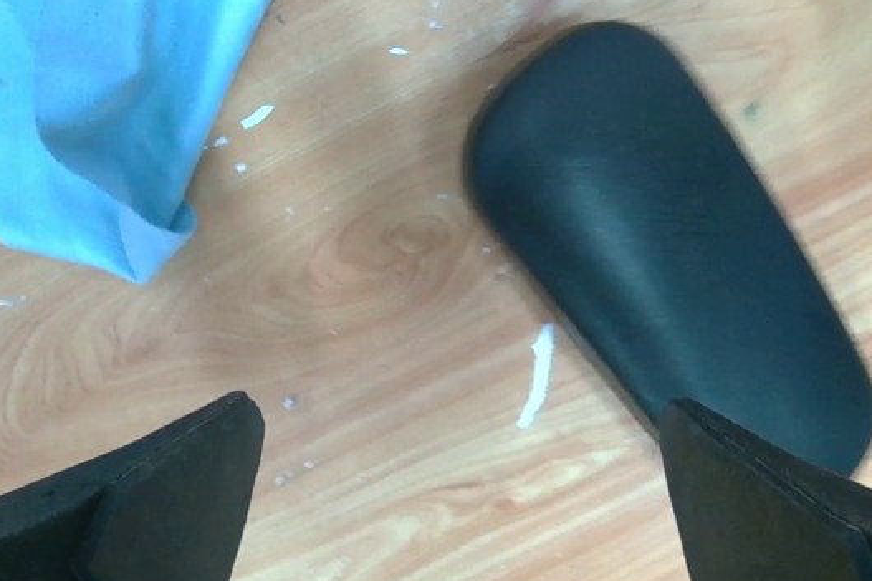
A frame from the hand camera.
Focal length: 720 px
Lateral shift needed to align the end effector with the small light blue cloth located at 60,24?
About 8.4 cm left.
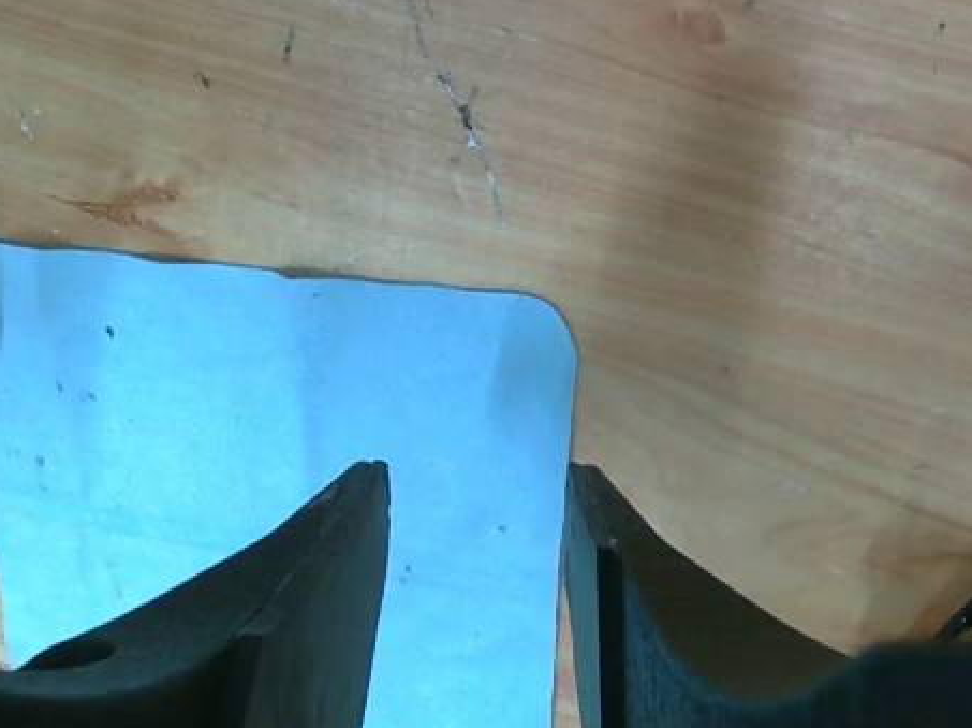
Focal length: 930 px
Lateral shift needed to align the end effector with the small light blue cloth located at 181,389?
About 6.4 cm left.
